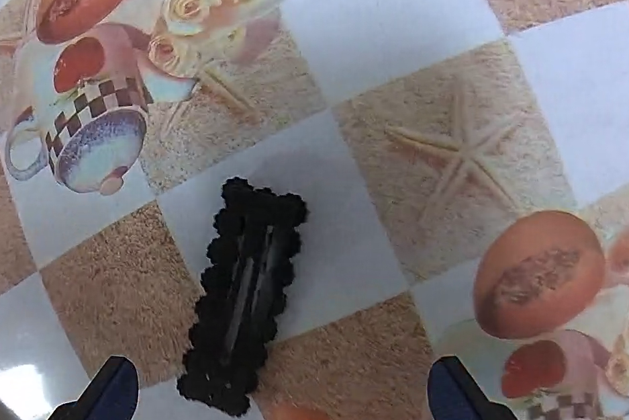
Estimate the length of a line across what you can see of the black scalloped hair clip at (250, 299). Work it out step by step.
True size ≈ 2.7 cm
Endpoints: (204, 289), (284, 308)
Size in pixels = √((284 − 204)² + (308 − 289)²) = 82 px
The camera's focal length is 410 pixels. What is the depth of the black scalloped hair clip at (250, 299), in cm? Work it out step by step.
Distance from the camera = focal length × true size ÷ size in pixels = 410 × 2.7 ÷ 82 = 13.5 cm
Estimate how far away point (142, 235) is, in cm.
14.3
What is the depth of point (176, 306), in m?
0.145
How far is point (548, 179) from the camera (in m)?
0.115
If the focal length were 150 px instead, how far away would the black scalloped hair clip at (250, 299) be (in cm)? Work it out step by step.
Distance from the camera = focal length × true size ÷ size in pixels = 150 × 2.7 ÷ 82 = 4.9 cm
